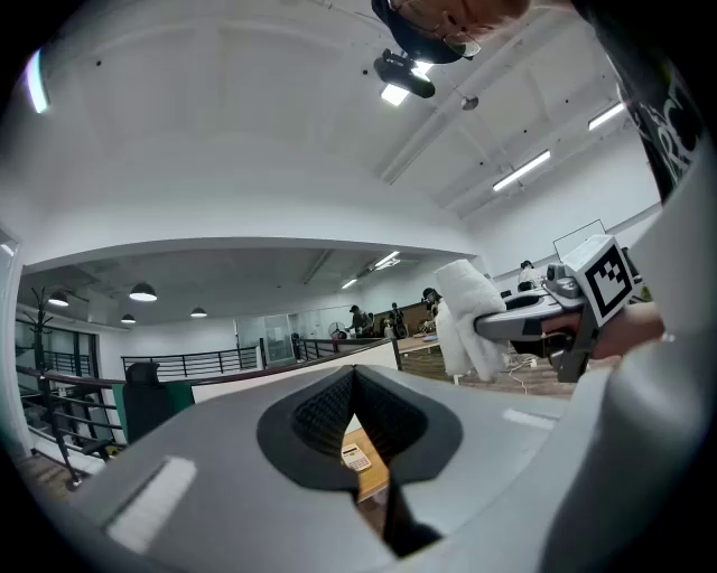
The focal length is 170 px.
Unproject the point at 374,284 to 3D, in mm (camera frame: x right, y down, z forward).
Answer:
(485, -27, 5189)

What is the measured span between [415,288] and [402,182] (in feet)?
9.75

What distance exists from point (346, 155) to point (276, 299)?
3.78 metres

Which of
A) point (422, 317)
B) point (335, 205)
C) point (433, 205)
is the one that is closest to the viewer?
point (335, 205)

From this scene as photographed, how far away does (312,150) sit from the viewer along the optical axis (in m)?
1.92

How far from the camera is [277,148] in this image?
165.2 centimetres

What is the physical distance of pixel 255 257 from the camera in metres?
3.06

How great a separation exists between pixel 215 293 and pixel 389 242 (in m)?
4.31

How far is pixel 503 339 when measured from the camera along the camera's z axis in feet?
0.48

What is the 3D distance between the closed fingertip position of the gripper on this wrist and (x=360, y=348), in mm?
1470

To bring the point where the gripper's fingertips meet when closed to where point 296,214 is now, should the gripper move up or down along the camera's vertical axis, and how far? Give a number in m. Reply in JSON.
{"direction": "up", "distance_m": 0.775}

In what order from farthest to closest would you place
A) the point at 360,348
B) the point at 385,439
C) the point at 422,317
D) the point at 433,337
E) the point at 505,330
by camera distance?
the point at 422,317, the point at 433,337, the point at 360,348, the point at 505,330, the point at 385,439

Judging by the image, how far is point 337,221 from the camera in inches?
71.45

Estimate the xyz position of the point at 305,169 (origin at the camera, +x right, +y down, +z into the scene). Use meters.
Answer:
(-0.660, -1.432, 1.789)

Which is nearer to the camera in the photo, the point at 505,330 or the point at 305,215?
the point at 505,330

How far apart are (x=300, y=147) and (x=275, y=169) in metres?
0.64

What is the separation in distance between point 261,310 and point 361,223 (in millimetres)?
3579

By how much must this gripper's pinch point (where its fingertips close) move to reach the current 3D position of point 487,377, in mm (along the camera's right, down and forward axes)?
(152, 61, 54)

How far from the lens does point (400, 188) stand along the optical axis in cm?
266.1

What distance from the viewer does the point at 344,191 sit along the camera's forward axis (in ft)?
6.56

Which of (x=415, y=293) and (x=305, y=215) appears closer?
(x=305, y=215)

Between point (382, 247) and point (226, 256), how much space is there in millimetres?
2885

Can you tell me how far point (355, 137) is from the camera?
194.8cm

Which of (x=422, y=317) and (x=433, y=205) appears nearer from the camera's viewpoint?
(x=433, y=205)

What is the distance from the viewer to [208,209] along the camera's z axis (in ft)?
3.70

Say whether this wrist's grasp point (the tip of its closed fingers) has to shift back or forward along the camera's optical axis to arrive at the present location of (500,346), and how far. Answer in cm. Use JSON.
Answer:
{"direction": "forward", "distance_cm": 4.9}

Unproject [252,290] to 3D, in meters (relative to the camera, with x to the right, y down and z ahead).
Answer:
(-2.811, 0.126, 4.042)
